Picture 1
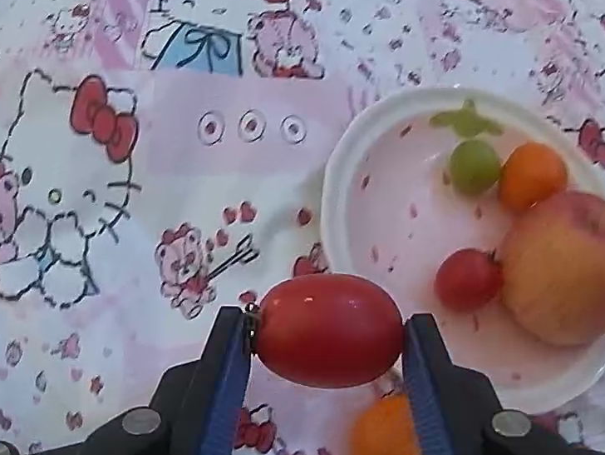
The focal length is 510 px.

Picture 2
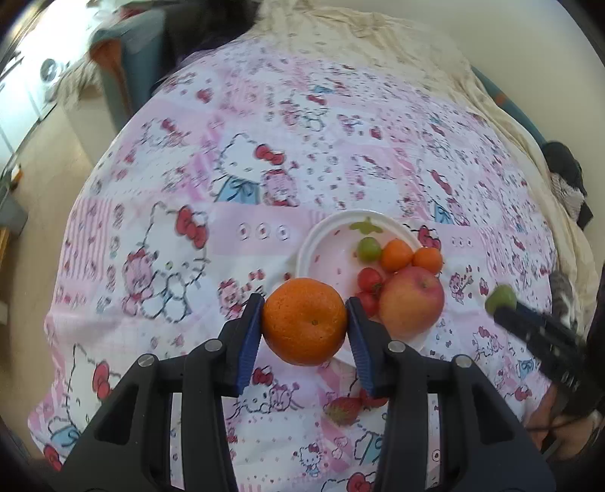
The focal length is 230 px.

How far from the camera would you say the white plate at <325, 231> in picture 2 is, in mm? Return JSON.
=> {"result_mm": 276}
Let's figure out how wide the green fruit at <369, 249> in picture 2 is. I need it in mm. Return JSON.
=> {"result_mm": 32}
